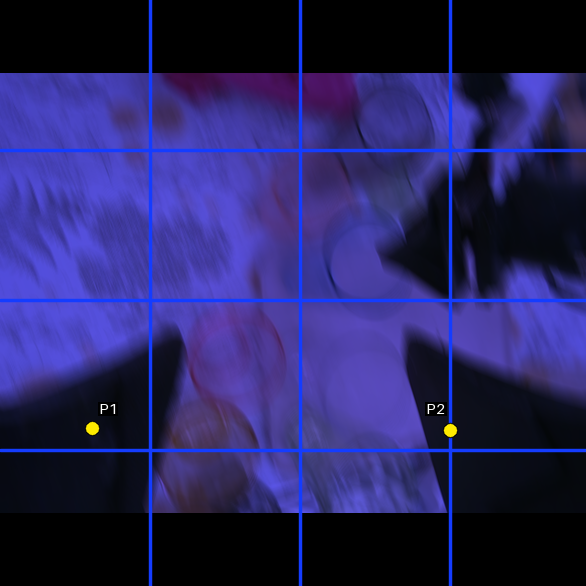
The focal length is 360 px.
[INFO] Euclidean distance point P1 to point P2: 9.6 cm
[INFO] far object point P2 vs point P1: point P2
